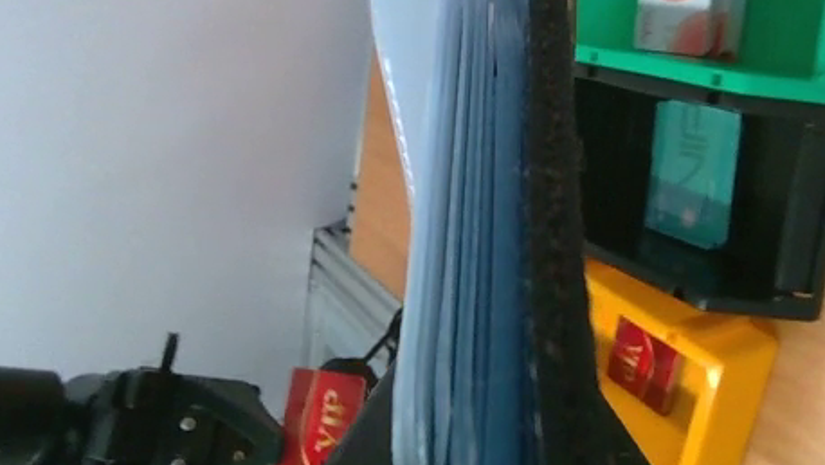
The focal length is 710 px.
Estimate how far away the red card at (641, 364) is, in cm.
51.3
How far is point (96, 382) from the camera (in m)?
0.424
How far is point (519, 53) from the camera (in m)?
0.075
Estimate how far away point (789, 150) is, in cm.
42.3
